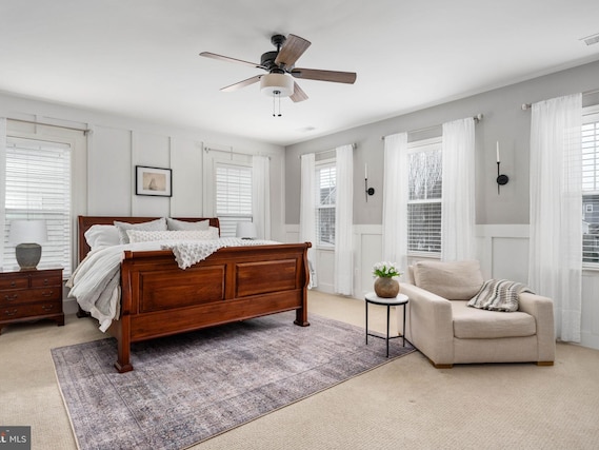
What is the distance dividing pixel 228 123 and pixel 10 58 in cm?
272

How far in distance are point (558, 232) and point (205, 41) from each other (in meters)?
3.72

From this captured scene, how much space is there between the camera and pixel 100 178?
488cm

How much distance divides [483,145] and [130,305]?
4021 mm

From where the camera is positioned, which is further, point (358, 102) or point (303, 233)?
point (303, 233)

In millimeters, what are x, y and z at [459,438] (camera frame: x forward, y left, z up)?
(1987, -873, -1167)

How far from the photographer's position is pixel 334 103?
4.65m

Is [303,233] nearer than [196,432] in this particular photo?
No

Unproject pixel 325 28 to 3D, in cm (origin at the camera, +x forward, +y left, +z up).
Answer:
(285, -21, 154)

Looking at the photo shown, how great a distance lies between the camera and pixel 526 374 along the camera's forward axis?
284 centimetres

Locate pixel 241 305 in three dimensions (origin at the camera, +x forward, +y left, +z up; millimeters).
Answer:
(3658, 589, -811)

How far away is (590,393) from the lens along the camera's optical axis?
253cm

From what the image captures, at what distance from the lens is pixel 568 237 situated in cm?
349

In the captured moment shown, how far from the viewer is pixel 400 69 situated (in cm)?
362

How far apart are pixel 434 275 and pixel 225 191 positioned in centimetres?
382

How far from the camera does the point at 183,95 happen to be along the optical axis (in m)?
4.27

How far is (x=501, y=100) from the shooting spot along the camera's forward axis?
4051mm

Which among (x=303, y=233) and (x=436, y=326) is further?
(x=303, y=233)

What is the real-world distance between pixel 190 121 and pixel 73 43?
7.73 feet

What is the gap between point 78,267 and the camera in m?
4.31

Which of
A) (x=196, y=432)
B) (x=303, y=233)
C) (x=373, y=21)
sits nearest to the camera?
(x=196, y=432)

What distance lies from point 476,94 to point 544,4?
5.71 ft

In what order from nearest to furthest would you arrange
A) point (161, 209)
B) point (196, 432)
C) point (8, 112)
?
1. point (196, 432)
2. point (8, 112)
3. point (161, 209)
